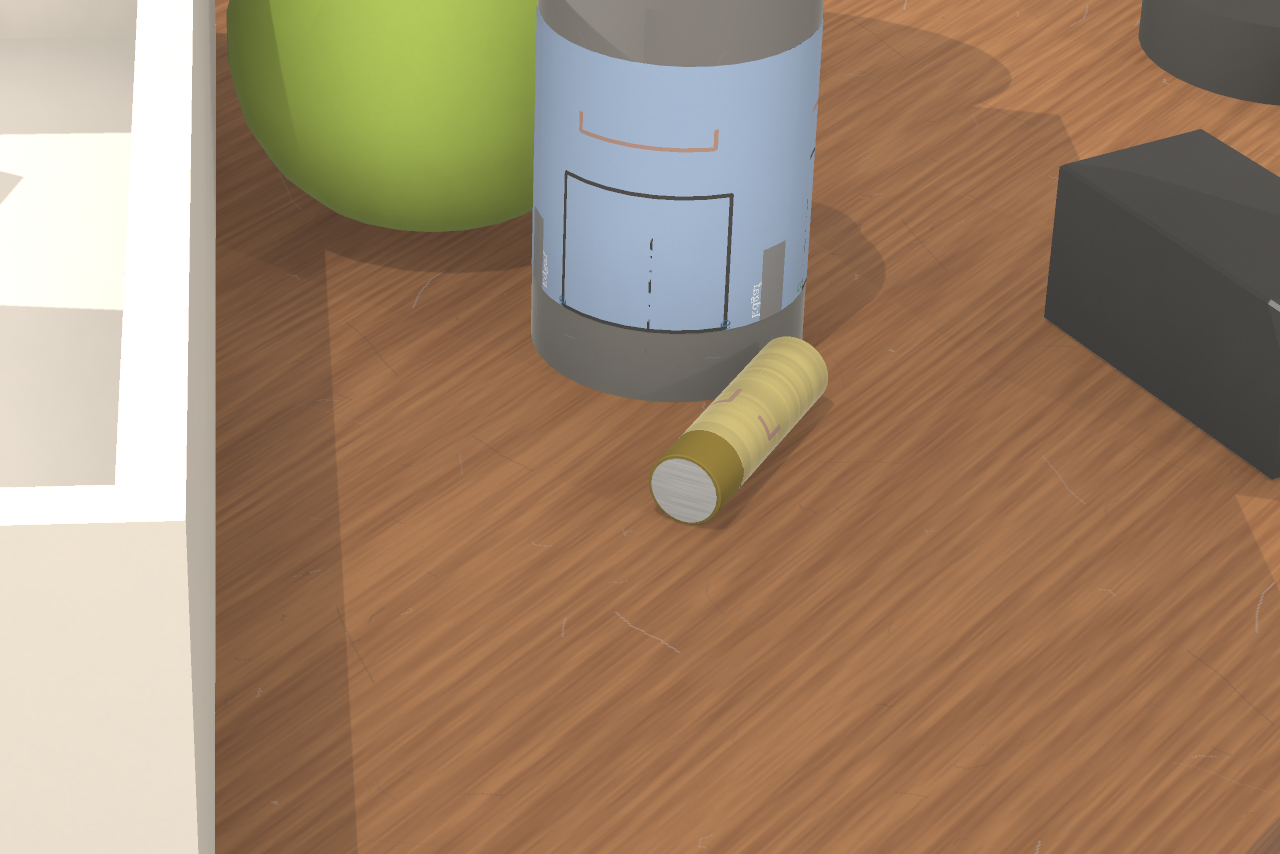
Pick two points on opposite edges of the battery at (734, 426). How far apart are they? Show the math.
Actual span ≈ 1.4 cm
Endpoints: (710, 404), (766, 455)
Span in pixels = sqrt((766 - 710)^2 + (455 - 404)^2) = 76 px
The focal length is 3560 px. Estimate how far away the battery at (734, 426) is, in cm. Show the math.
Distance from the camera = focal length * actual span / span in pixels = 3560 * 1.4 / 76 = 65.6 cm
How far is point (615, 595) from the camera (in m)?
0.622
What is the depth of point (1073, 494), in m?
0.656
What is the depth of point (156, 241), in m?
0.475
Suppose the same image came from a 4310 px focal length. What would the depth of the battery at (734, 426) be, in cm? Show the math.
Distance from the camera = focal length * actual span / span in pixels = 4310 * 1.4 / 76 = 79.4 cm
